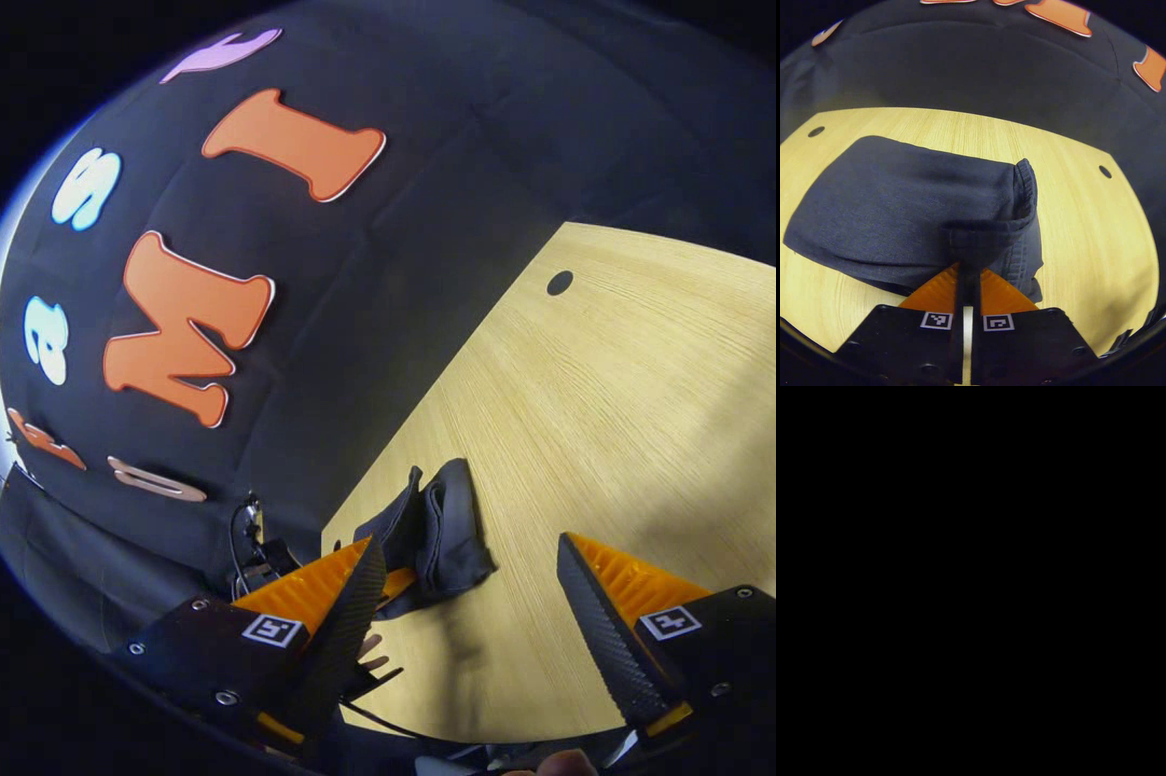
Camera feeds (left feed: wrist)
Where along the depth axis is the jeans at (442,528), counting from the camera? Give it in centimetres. 40.6cm.
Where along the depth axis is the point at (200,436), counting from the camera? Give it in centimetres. 63.3cm.
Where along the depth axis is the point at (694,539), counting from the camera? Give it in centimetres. 15.7cm.
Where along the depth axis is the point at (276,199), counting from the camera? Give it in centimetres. 44.5cm.
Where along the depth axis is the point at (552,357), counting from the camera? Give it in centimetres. 41.6cm.
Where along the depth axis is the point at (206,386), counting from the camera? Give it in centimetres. 58.4cm.
